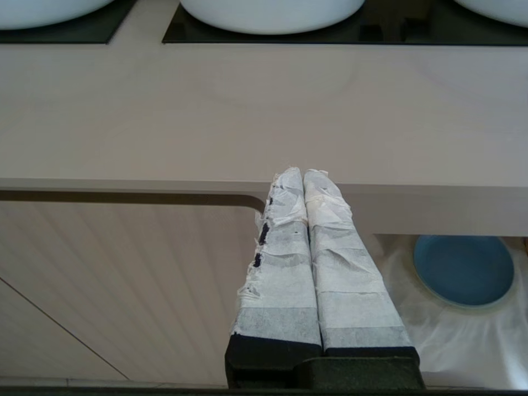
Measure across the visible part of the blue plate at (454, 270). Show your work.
Physical span ≈ 18.3 cm
Endpoints: (415, 270), (514, 272)
Apparent span = √((514 − 415)² + (272 − 270)²) = 99 px
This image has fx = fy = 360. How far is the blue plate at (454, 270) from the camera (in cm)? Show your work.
Depth = focal length × physical span ÷ apparent span = 360 × 18.3 ÷ 99 = 66.5 cm
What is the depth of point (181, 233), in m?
0.40
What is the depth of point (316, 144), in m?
0.37
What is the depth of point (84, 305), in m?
0.58
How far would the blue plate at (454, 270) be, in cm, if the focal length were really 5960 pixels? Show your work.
Depth = focal length × physical span ÷ apparent span = 5960 × 18.3 ÷ 99 = 1101.7 cm
